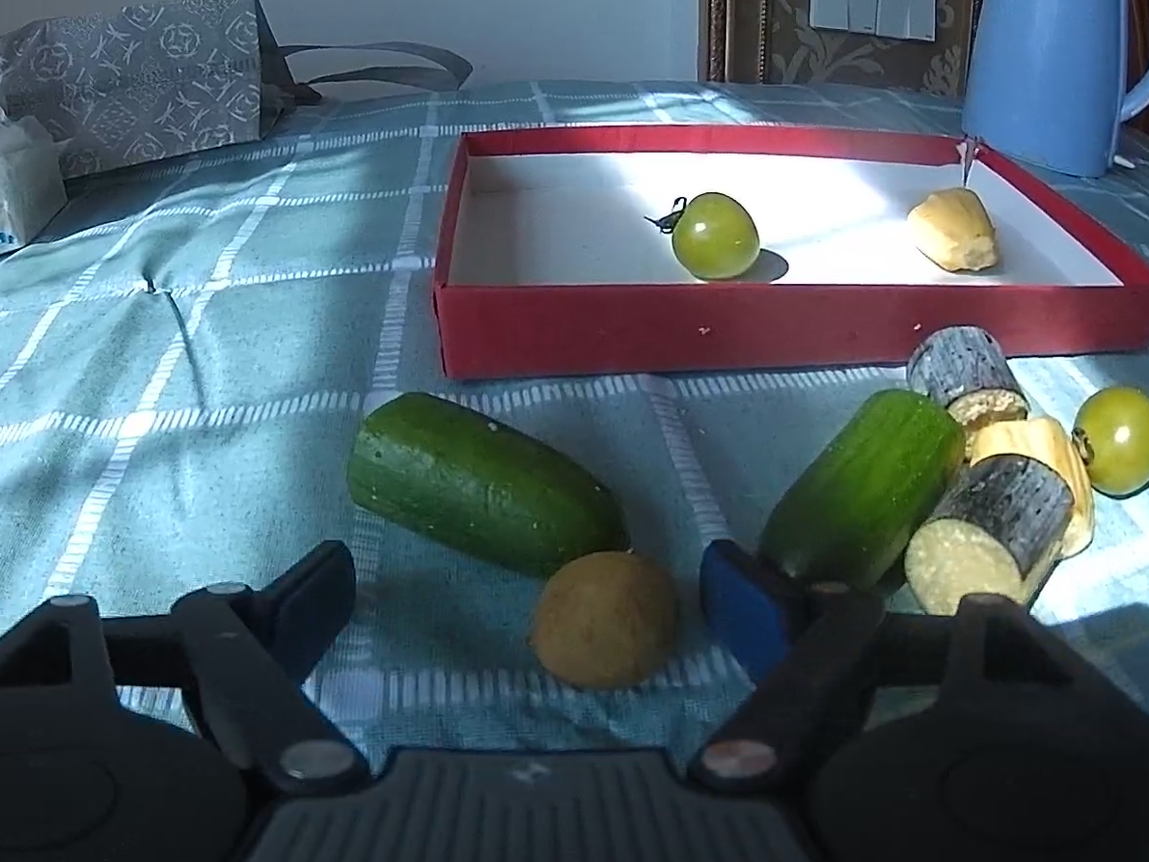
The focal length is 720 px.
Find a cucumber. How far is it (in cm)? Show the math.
Pixel: (431, 464)
Opposite edges: (466, 553), (518, 431)
Size in the image = √((518 − 466)² + (553 − 431)²) = 133 px
Physical size ≈ 3.2 cm
Distance from the camera = focal length × physical size ÷ size in the image = 720 × 3.2 ÷ 133 = 17.3 cm
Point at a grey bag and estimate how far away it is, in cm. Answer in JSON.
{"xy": [130, 85], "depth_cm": 45.5}
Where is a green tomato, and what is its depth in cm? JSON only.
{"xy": [1122, 430], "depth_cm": 16.5}
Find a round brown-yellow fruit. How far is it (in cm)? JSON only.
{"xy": [608, 617], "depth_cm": 13.4}
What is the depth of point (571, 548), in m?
0.16
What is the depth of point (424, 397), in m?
0.18
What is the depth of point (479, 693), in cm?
14.1
